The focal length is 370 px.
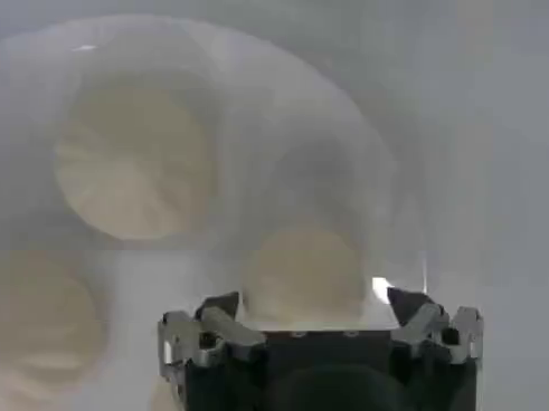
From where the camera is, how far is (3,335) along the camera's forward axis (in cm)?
19.9

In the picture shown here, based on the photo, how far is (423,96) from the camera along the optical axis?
0.832ft

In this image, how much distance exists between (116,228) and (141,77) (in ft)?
0.274

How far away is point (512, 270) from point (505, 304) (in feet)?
0.089

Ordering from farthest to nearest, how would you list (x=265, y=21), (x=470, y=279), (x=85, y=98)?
1. (x=470, y=279)
2. (x=265, y=21)
3. (x=85, y=98)

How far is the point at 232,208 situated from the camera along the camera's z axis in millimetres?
223

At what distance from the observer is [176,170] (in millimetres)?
212

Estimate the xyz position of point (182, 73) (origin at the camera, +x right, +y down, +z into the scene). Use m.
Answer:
(-0.051, -0.074, 0.209)

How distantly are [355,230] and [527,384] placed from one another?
0.207 meters

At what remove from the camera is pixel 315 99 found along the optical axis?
0.227 m

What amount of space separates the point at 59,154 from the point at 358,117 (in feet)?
0.571

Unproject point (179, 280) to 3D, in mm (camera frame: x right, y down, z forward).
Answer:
(-56, 44, 218)

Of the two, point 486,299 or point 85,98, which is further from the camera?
point 486,299

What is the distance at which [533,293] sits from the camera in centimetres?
28.0

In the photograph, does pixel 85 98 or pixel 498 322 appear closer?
pixel 85 98

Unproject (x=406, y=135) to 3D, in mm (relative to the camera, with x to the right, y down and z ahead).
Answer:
(93, -49, 251)

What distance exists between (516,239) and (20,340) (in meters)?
0.338

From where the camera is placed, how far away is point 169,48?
205mm

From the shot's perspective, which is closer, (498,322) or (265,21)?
(265,21)

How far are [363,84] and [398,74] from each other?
0.028 m

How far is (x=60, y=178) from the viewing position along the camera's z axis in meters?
0.198

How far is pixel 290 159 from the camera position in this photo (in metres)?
0.229

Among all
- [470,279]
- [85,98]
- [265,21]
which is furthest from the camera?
[470,279]
